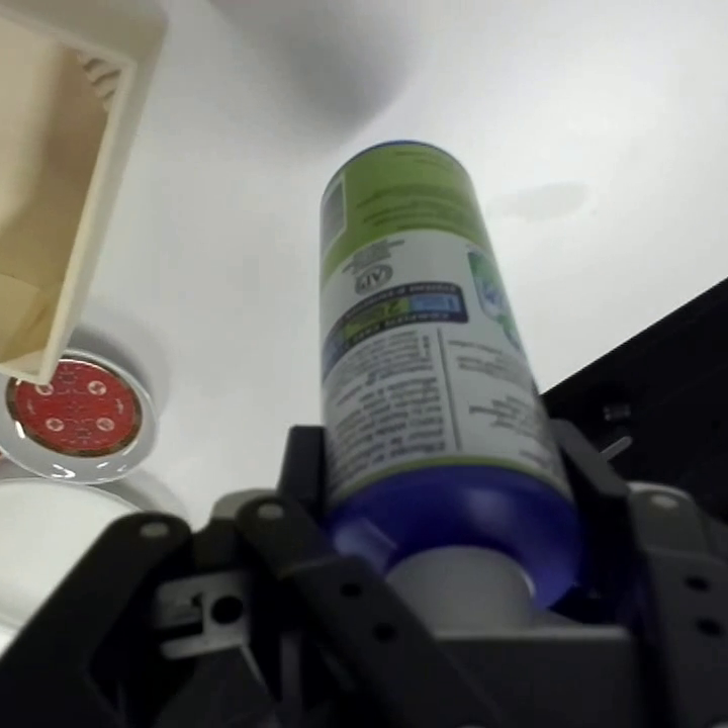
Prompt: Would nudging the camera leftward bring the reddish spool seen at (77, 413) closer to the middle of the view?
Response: Yes

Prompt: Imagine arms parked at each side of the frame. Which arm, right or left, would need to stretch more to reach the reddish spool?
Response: Right

